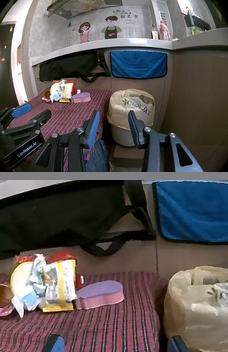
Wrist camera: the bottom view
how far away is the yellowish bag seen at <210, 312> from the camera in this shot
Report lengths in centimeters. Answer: roughly 35.6 cm
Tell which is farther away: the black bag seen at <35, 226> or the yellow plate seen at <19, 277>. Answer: the black bag
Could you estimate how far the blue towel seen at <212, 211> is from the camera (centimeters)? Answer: roughly 48.0 cm
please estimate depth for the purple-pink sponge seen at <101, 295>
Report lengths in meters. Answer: roughly 0.423 m
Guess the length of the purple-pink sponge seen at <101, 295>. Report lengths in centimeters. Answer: roughly 10.0 cm
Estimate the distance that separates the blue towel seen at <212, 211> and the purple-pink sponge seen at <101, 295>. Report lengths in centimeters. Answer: roughly 37.0 cm
